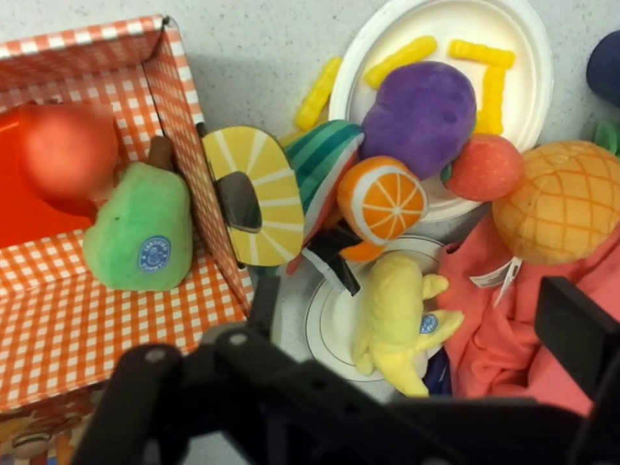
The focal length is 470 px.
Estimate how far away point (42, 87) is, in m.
0.28
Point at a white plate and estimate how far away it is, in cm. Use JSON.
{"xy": [447, 22], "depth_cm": 32.8}
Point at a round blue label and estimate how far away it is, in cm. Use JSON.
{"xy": [155, 254], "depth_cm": 28.7}
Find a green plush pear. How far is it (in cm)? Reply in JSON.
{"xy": [141, 216], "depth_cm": 28.0}
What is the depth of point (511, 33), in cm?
34.0
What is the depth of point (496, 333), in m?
0.42
